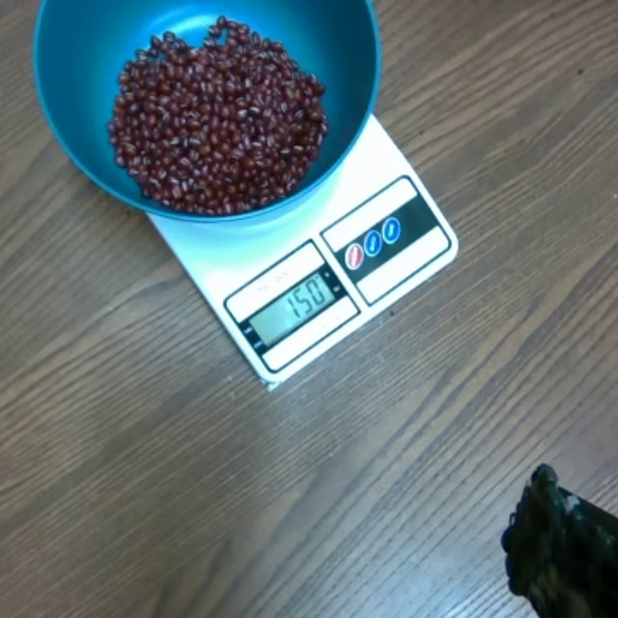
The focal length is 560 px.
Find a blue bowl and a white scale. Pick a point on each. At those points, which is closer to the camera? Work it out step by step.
Blue bowl: pixel (91, 31), depth ≈ 30.3 cm
White scale: pixel (301, 272), depth ≈ 34.5 cm
Depths: 30.3 < 34.5
Answer: blue bowl
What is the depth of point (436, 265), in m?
0.355
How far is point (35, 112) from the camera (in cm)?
36.8
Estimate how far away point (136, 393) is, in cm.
35.4
